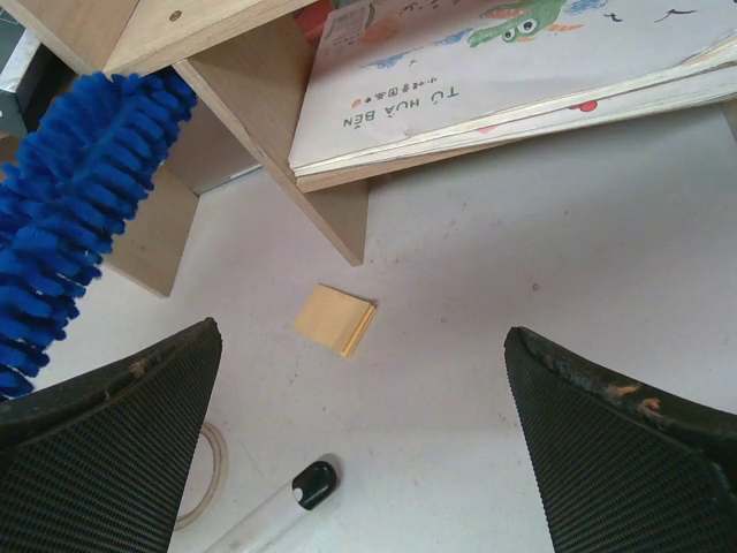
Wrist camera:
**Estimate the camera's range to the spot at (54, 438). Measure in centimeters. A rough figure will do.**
7

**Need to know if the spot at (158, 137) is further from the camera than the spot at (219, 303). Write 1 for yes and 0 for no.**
0

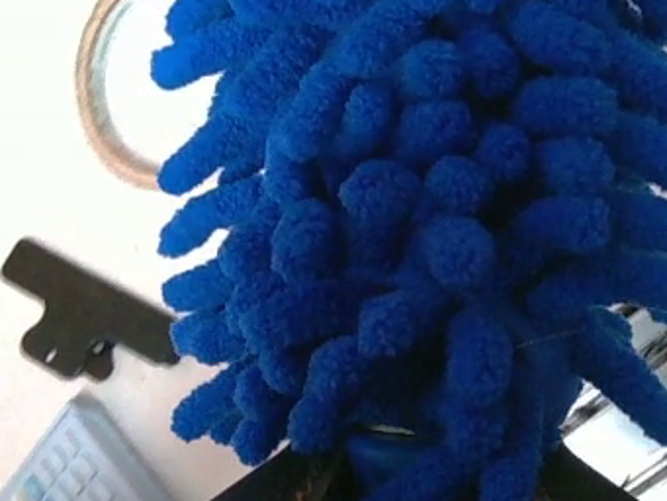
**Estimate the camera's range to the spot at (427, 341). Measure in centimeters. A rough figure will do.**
10

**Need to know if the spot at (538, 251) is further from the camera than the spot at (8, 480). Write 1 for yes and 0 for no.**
0

